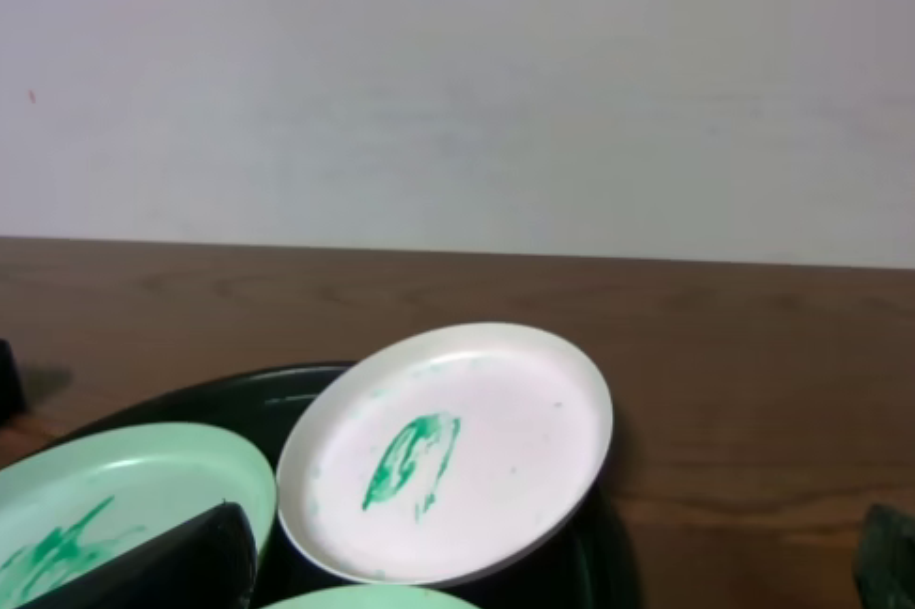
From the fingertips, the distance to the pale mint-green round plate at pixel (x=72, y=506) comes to 14.0 in.
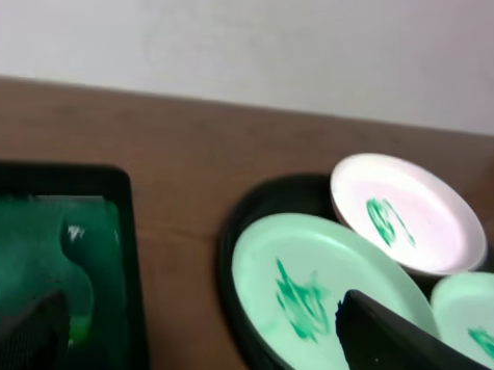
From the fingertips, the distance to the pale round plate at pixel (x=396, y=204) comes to 16.4 in.
